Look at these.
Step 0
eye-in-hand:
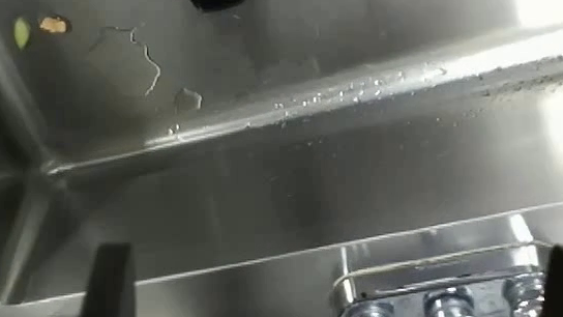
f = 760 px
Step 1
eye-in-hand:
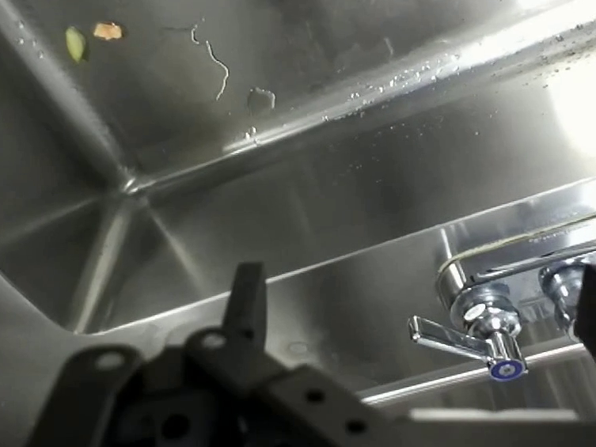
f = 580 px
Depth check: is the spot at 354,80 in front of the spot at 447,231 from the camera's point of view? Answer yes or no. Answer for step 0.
no

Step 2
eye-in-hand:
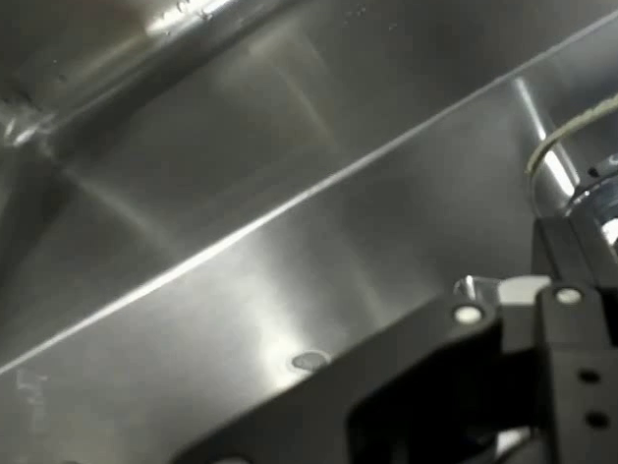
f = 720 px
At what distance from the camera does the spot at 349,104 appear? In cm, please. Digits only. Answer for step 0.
60.8

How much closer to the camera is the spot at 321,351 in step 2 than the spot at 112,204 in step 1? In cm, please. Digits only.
21.0

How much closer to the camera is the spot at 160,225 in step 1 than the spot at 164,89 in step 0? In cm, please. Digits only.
15.4

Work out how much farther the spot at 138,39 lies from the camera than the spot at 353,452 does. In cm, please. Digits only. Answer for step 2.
25.6

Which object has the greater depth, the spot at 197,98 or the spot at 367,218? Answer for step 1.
spot at 197,98

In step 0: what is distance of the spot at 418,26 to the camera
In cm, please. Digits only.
58.6

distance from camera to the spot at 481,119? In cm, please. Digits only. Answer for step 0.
56.6

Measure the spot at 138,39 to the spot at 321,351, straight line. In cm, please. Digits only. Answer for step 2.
18.3

